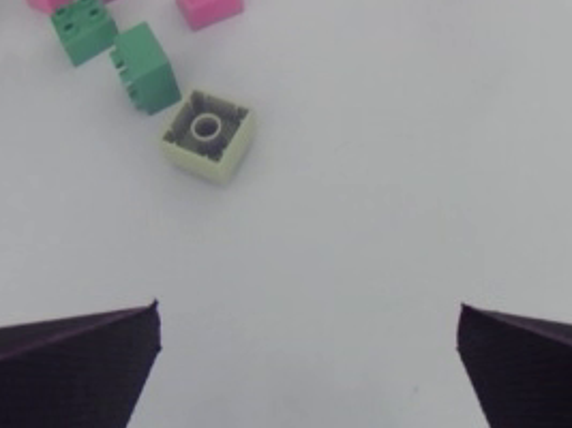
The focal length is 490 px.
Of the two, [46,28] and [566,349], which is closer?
[566,349]

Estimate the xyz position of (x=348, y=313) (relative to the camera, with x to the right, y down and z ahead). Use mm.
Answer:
(25, 41, 198)

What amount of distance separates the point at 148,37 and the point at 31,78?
0.293 ft

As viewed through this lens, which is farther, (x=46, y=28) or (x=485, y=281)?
(x=46, y=28)

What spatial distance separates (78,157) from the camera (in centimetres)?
22.8

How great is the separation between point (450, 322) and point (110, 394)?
15.3 cm

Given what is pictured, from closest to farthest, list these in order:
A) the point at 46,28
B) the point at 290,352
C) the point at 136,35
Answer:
the point at 290,352 → the point at 136,35 → the point at 46,28

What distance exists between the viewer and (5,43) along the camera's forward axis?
26.0 cm

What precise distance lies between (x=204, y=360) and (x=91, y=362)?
4.77 inches

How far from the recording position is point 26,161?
228mm

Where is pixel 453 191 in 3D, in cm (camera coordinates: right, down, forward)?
(7.8, -1.0, 21.8)

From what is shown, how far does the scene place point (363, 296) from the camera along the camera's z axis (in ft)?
0.659

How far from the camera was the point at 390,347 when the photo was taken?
19.3 centimetres

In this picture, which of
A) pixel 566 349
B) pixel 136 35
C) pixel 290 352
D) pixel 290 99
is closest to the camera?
pixel 566 349

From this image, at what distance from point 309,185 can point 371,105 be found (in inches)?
2.10

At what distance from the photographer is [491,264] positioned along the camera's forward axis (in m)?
0.204

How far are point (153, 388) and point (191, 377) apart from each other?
17 mm

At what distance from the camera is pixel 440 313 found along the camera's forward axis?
0.197 meters

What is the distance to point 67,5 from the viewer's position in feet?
0.784

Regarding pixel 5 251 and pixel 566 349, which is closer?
pixel 566 349

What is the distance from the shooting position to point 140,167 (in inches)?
8.85

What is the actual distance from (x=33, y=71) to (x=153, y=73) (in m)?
0.098

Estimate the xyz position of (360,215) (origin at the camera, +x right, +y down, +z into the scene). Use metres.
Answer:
(0.033, 0.001, 0.214)
